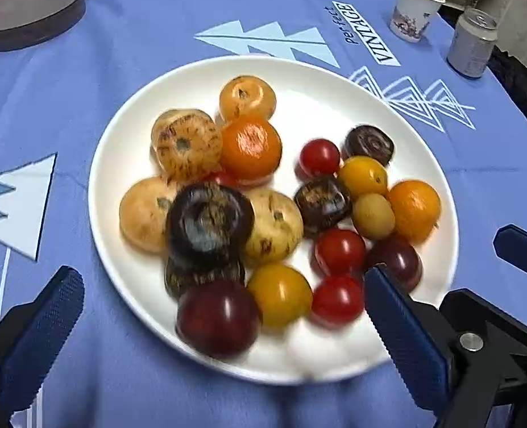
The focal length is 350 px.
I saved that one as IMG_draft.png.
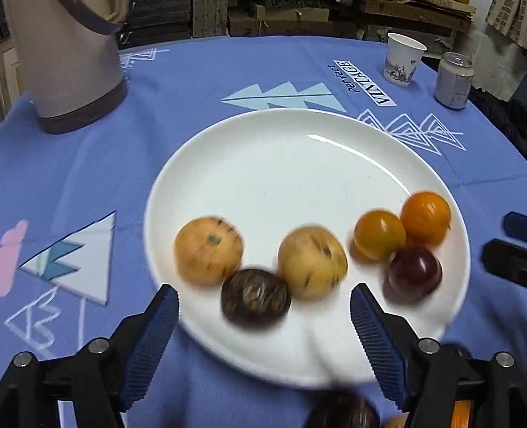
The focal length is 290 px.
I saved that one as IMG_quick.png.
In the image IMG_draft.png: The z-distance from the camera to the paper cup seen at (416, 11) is 40.3 cm.
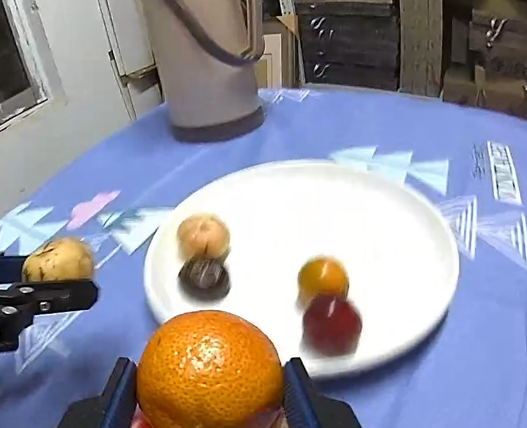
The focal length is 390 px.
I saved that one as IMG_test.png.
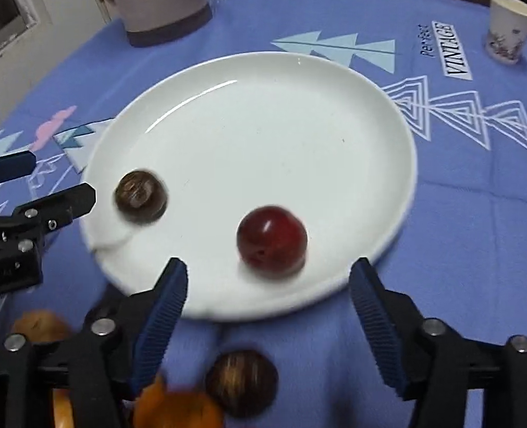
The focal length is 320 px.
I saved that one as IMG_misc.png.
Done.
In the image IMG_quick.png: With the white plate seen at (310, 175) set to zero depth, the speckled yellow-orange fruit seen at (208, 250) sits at -9.2 cm.
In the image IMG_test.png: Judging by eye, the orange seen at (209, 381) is 10.2 cm from the camera.
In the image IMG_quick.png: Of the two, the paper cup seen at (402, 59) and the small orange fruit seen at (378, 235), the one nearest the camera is the small orange fruit.
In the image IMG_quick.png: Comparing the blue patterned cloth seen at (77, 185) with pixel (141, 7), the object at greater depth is pixel (141, 7).
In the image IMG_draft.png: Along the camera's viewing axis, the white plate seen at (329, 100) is 29.7 cm out.
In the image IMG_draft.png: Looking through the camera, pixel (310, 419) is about 18.0 cm away.
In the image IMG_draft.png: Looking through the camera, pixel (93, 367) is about 17.0 cm away.
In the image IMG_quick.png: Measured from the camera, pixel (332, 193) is 25.5 cm away.
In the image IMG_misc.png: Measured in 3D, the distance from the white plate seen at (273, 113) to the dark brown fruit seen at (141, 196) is 14.0 cm.
